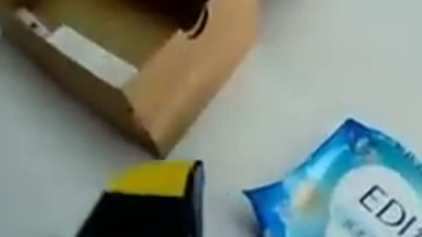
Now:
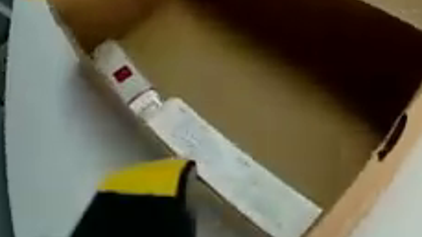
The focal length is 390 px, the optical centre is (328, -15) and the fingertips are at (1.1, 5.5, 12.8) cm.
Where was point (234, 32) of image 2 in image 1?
out of view
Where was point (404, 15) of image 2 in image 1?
out of view
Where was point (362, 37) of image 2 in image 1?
out of view
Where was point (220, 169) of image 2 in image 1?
[89, 60]
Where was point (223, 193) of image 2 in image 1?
[91, 73]
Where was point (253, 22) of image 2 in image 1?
out of view
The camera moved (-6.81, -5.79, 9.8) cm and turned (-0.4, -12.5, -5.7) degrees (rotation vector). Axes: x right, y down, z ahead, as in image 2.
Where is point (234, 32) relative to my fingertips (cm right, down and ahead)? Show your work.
Same point in image 1: out of view, so can't triangulate
Depth ~ 35.6 cm
Right of the camera ~ -8.8 cm
Down from the camera ~ 4.4 cm
From the fingertips = (right, down, depth) - fingertips = (-8.8, 4.4, 35.6) - (1.1, 5.5, 12.8) = (-9.9, -1.1, 22.8) cm
Between the fingers? no
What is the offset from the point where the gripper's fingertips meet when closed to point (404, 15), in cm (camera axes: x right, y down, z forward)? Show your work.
Same point in image 1: out of view, so can't triangulate
Depth ~ 25.6 cm
Right of the camera = (x - centre x) * depth / focal length = (404 - 328) * 25.6 / 390 = 5.0 cm
Down from the camera = (y - centre y) * depth / focal length = (15 - (-15)) * 25.6 / 390 = 2.0 cm
From the fingertips = (right, down, depth) - fingertips = (5.0, 2.0, 25.6) - (1.1, 5.5, 12.8) = (3.9, -3.5, 12.8) cm
Between the fingers? no
